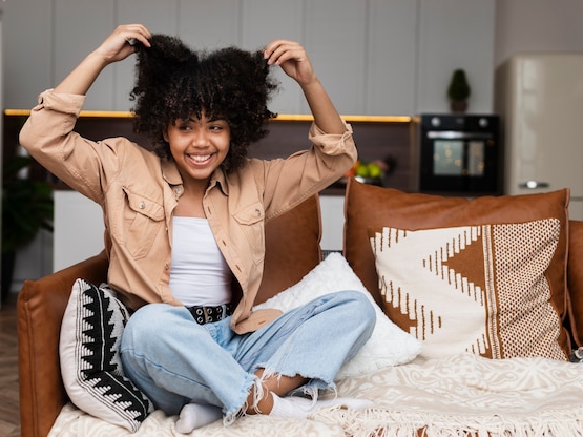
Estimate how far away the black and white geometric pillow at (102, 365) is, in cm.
152.7
